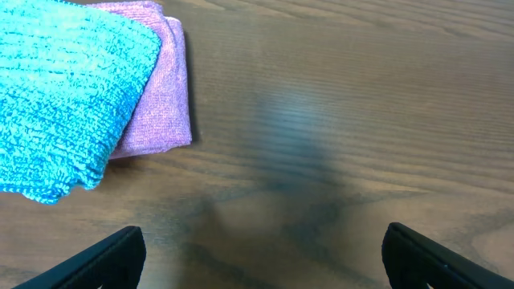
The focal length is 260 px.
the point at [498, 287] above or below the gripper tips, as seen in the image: Below.
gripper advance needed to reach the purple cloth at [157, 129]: 8.3 cm.
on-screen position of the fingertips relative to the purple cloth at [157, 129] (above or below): Below.
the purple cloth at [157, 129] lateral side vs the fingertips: Left.
